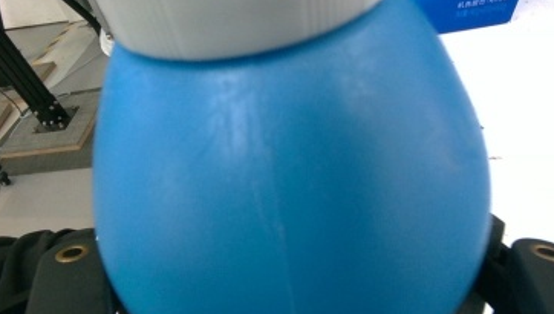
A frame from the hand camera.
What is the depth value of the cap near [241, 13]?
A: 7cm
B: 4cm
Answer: B
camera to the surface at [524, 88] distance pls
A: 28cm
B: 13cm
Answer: A
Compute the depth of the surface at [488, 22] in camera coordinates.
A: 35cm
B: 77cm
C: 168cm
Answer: A
